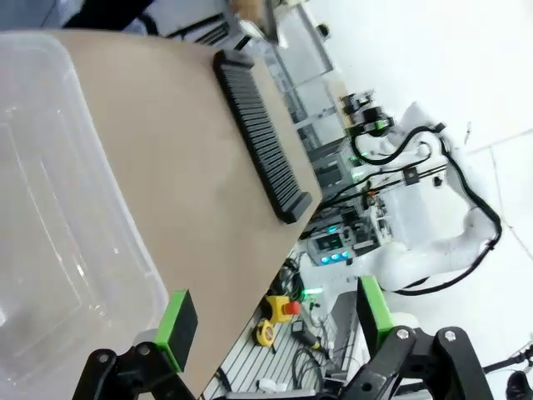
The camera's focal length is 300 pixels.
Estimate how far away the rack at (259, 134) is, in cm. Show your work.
Actual span ~ 48.0 cm
Edge pixels: (226, 51), (298, 218)
Span in pixels = sqrt((298 - 226)**2 + (218 - 51)**2) = 182 px
Distance from the camera = focal length * actual span / span in pixels = 300 * 48.0 / 182 = 79.1 cm
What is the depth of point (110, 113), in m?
0.40
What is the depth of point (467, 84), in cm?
324.8
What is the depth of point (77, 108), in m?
0.25
